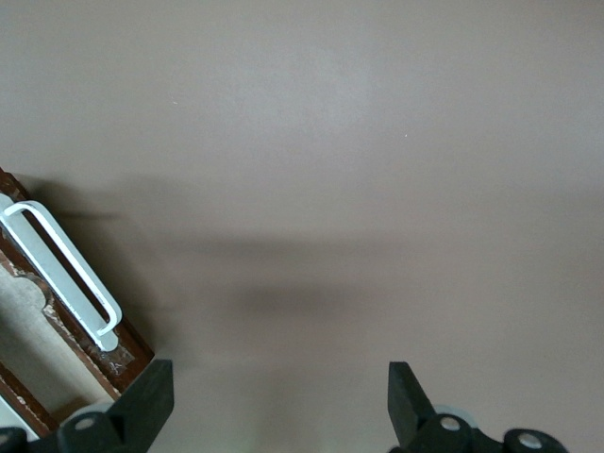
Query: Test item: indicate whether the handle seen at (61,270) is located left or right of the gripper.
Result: Left
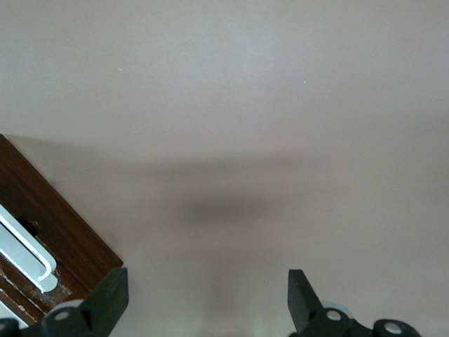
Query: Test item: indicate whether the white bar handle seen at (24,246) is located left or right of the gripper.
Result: Left
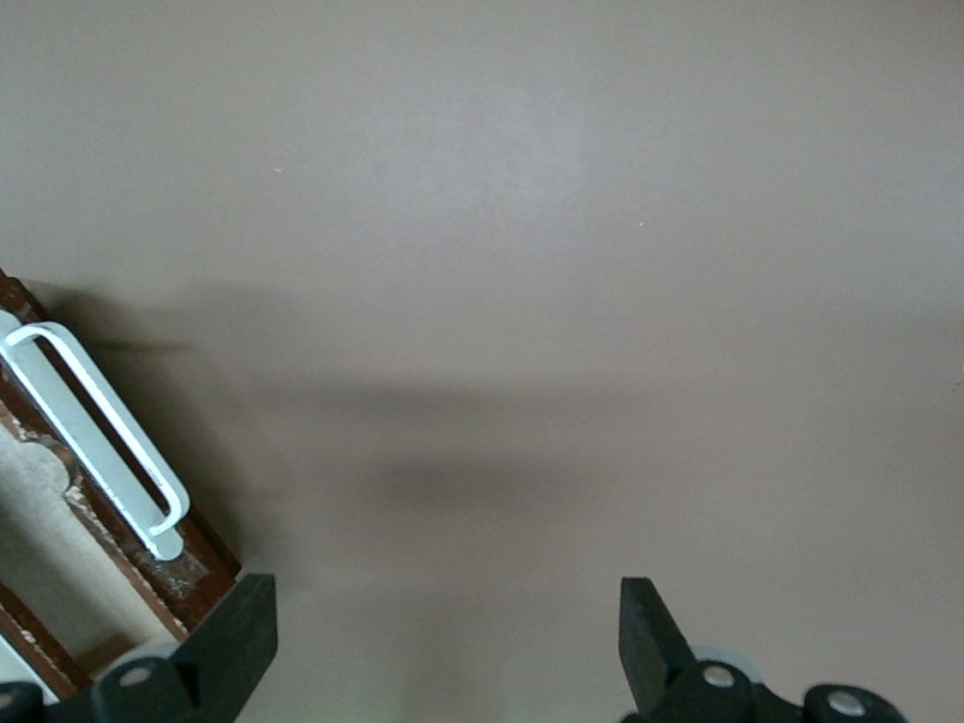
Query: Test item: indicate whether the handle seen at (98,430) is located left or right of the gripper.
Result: Left
